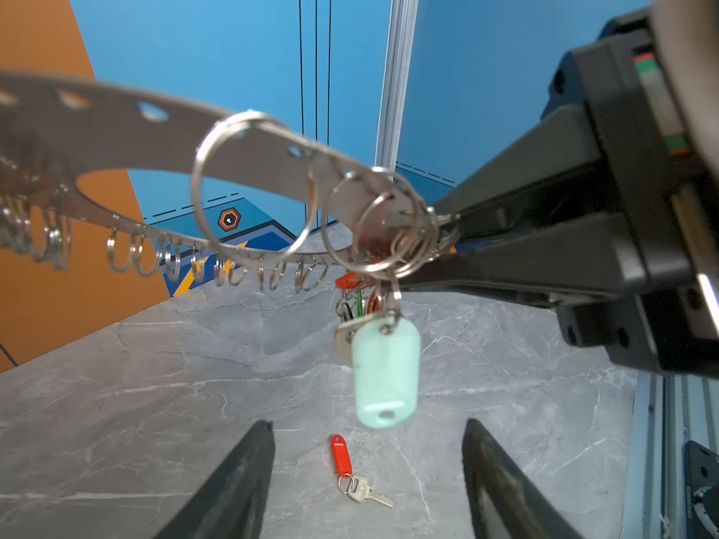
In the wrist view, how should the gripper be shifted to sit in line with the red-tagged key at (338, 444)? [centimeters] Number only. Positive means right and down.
(-3.4, +27.6)
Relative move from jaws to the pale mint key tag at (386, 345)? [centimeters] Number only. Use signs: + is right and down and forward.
(+0.6, -2.5, +1.1)
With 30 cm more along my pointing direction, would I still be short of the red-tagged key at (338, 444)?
No
